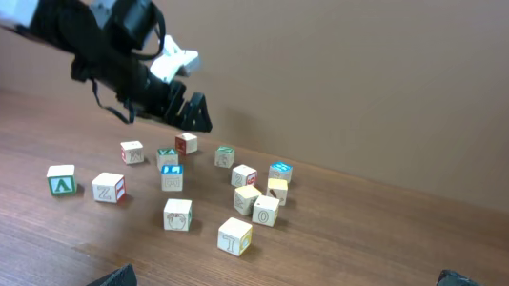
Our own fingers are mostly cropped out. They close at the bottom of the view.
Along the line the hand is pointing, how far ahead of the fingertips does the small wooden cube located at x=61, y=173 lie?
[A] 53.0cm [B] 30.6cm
B
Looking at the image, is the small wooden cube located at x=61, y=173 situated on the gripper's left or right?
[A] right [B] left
B
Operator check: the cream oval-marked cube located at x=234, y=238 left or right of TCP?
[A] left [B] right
A
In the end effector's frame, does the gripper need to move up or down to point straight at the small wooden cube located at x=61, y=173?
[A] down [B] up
A
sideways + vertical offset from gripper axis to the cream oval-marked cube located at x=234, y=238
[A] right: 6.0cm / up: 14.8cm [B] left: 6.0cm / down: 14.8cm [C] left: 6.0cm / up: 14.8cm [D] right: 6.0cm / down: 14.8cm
B
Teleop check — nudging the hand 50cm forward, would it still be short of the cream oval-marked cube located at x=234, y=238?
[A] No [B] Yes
A
